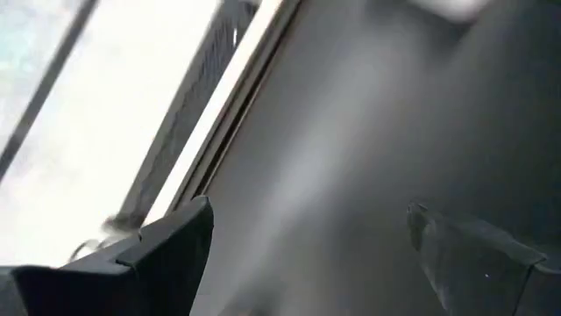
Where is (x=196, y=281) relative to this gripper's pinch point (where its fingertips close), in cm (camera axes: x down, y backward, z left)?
(1.8, 2.3, 3.7)

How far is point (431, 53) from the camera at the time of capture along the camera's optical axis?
1.003 ft

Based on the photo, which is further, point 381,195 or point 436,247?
point 381,195

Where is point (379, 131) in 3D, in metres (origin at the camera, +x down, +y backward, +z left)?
(-0.031, -0.303, -0.103)

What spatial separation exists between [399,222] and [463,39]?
20.9 cm

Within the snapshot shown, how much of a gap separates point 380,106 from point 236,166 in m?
0.17

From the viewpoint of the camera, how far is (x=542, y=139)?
27.9 cm

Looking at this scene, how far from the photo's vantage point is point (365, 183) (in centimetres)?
29.7

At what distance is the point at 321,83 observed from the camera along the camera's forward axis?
31.9cm

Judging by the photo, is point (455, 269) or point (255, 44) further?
point (255, 44)

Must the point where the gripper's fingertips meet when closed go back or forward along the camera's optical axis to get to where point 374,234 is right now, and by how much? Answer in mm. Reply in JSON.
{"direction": "forward", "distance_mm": 179}

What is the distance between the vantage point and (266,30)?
322mm

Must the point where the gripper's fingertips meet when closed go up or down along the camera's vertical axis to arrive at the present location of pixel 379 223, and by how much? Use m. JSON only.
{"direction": "down", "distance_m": 0.045}

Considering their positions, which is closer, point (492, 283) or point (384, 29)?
point (492, 283)

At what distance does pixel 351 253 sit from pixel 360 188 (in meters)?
0.07

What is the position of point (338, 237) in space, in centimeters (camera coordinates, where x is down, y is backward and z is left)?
(7.9, -29.3, -5.7)

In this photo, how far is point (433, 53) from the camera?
0.31 m

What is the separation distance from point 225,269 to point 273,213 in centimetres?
7.9

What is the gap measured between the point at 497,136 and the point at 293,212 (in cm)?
22.2

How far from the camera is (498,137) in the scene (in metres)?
0.28

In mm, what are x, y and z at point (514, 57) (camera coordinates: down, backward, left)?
(-107, -293, -242)

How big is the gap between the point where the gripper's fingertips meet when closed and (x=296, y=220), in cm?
19.7

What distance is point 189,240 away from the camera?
0.269 feet

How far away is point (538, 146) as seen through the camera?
0.913ft
